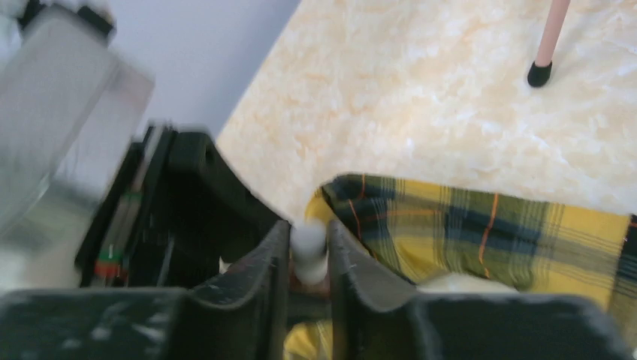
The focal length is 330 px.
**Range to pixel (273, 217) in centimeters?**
16.6 cm

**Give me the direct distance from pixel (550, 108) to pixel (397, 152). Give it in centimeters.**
16.4 cm

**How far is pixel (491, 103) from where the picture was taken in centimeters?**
36.6 cm

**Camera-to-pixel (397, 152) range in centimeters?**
40.5 cm

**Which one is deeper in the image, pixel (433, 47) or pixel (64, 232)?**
Pixel (433, 47)

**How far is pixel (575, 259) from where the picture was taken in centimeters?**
23.3 cm

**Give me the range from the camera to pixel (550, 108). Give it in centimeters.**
33.2 cm

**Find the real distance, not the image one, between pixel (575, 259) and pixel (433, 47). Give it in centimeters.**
31.6 cm

